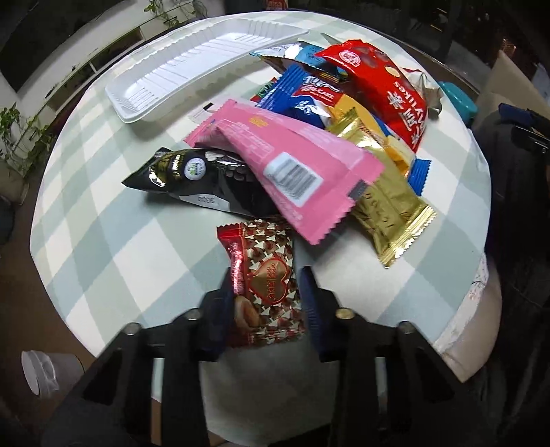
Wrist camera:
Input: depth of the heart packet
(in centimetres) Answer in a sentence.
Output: The heart packet appears at a camera distance of 10.4 cm.
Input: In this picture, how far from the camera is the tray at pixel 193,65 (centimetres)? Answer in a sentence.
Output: The distance from the camera to the tray at pixel 193,65 is 22.3 cm.
